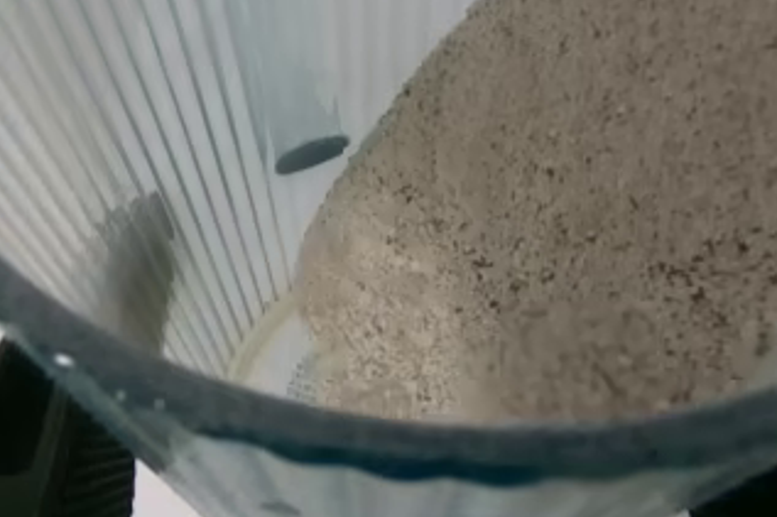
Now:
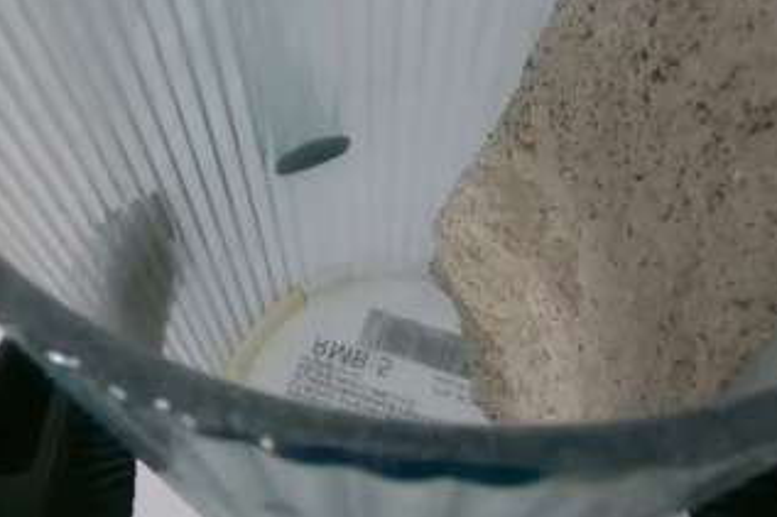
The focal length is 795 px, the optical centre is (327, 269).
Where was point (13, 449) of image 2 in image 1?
on the gripper
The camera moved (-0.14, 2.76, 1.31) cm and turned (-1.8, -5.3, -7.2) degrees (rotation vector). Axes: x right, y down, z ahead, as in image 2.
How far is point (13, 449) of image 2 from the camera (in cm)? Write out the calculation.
Match in image 1: it moves with the camera, so can't triangulate
Depth ≈ 8.3 cm
